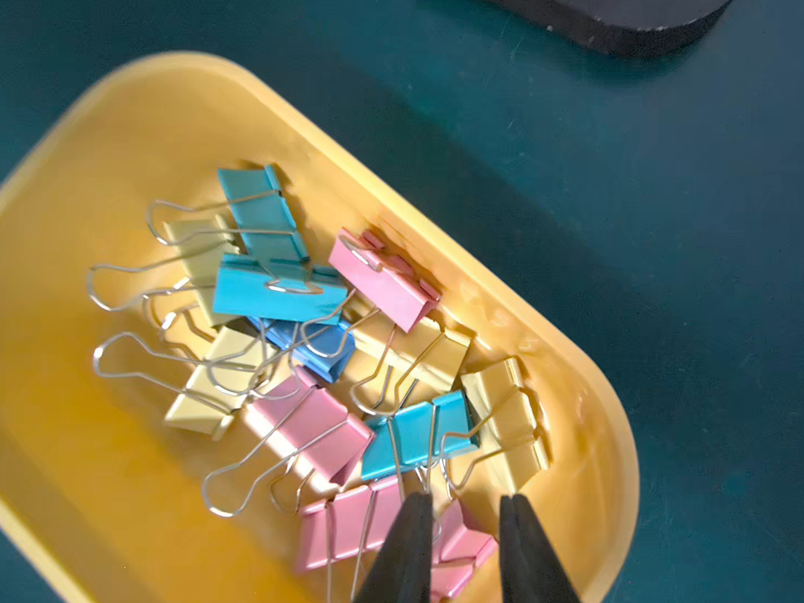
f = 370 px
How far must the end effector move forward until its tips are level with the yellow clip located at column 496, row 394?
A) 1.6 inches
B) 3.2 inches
B

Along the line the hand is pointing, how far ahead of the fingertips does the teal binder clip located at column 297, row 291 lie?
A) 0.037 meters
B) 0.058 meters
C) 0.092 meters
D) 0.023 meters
C

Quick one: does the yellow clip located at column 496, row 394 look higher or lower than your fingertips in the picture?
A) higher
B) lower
A

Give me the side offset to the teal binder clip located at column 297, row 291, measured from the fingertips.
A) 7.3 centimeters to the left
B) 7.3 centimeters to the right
A

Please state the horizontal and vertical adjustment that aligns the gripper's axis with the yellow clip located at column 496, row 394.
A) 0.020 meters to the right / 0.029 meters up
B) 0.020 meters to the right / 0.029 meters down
B

